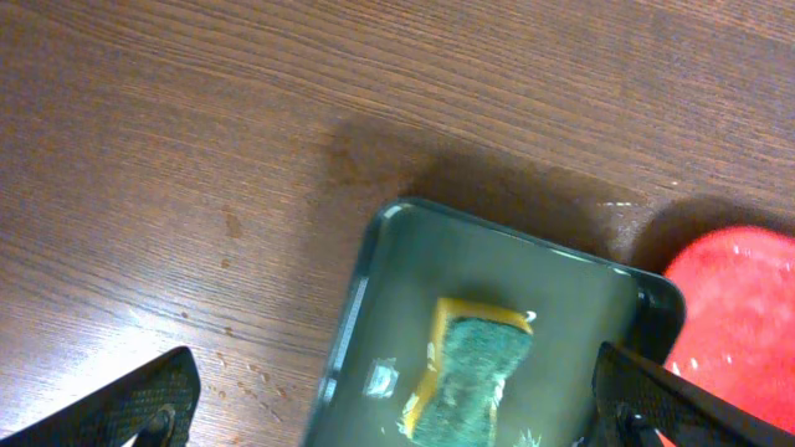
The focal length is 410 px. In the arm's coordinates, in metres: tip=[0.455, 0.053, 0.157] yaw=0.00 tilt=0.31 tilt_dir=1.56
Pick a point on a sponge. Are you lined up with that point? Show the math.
Sponge: at (481, 334)
Going straight down, the gripper lands at: (396, 239)
Gap right in the picture ~ 0.051 m
Gap up in the picture ~ -0.053 m
Picture right, in the arm's axes = (cos(yaw), sin(yaw)) = (cos(0.00), sin(0.00)) = (1.000, 0.000)
Picture up, in the arm's axes = (-sin(yaw), cos(yaw)) = (0.000, 1.000)
Move = gap right * picture right + gap up * picture up = 0.051 * (1.000, 0.000) + (-0.053) * (0.000, 1.000) = (0.051, -0.053) m
Target = tip + move = (0.455, 0.053) + (0.051, -0.053) = (0.506, 0.000) m
Distance to move = sqrt(0.051**2 + (-0.053)**2) = 0.074 m
Lined up (within 0.02 m)? 0.074 >= 0.02, so no
